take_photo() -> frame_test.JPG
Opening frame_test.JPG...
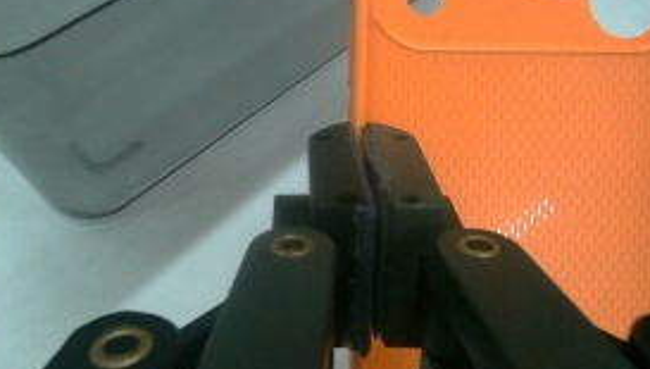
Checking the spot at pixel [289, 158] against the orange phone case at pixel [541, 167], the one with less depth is the orange phone case at pixel [541, 167].
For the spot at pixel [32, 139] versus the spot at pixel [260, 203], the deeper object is the spot at pixel [260, 203].
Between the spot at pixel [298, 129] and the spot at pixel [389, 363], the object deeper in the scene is the spot at pixel [298, 129].
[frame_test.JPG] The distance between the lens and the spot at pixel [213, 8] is 14.6 cm.
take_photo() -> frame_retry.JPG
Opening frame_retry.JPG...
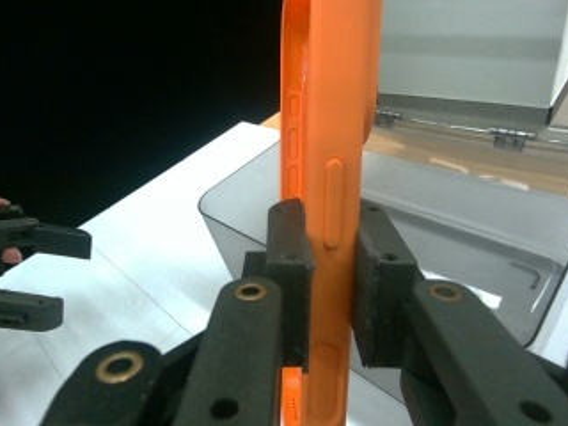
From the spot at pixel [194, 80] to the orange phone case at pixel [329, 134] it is 120.6 cm.
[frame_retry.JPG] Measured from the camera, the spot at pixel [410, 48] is 163.3 cm away.
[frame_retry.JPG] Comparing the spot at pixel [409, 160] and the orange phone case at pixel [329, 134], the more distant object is the spot at pixel [409, 160].
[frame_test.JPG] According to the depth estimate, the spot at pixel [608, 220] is 12.4 cm from the camera.
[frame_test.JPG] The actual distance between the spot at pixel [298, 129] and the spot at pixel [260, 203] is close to 3.8 cm.
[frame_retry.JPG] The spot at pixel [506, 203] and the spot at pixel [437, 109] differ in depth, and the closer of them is the spot at pixel [506, 203].
